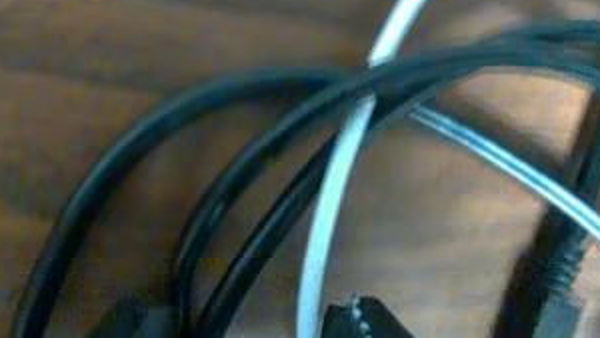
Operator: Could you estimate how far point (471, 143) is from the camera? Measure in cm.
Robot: 11.1
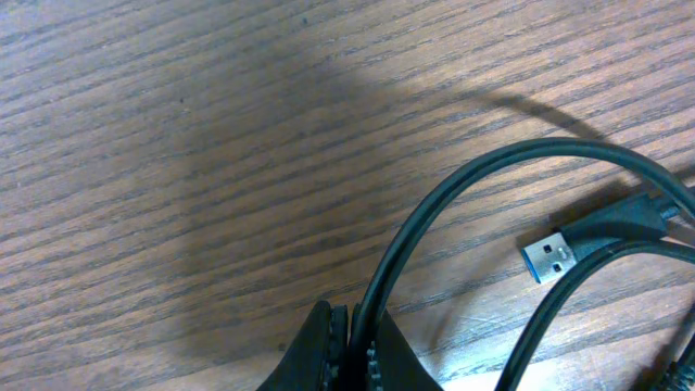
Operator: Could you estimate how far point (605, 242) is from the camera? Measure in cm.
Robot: 10.6
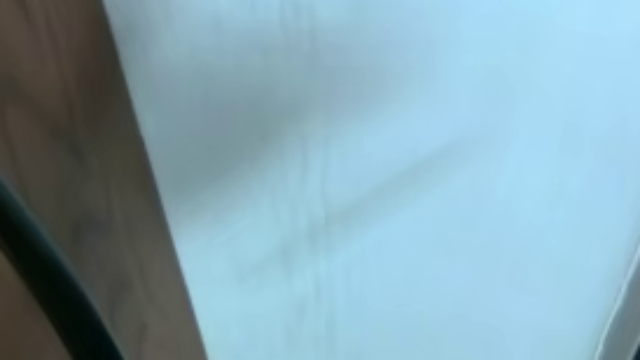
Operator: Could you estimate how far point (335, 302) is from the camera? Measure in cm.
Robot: 65.2
